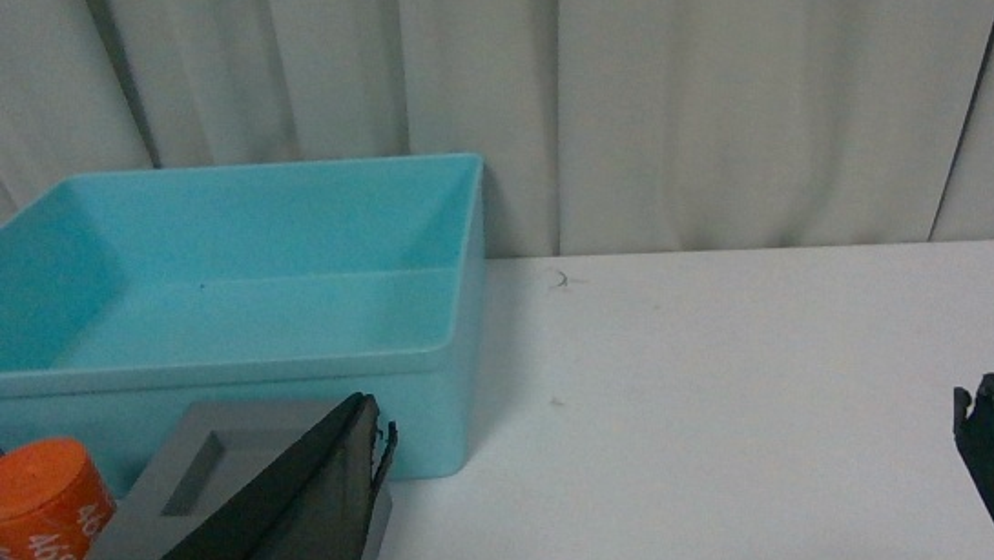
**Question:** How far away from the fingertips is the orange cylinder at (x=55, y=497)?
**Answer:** 335 millimeters

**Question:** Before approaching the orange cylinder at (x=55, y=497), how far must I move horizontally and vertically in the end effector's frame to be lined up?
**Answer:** left by 240 millimeters / down by 187 millimeters

